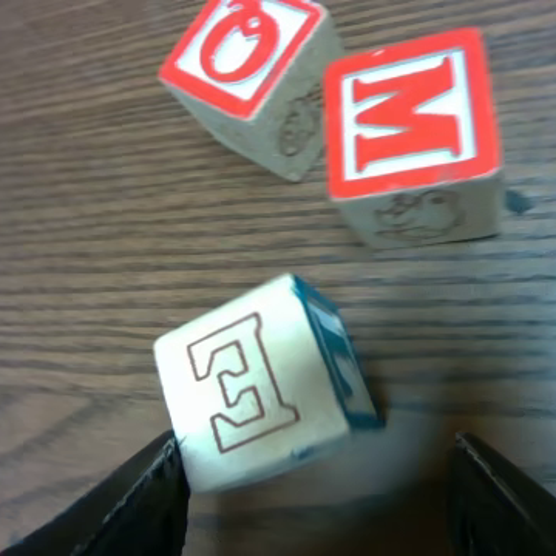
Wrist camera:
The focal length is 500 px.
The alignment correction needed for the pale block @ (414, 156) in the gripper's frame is 2 centimeters right and 5 centimeters up.
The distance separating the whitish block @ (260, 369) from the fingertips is 2 centimeters.
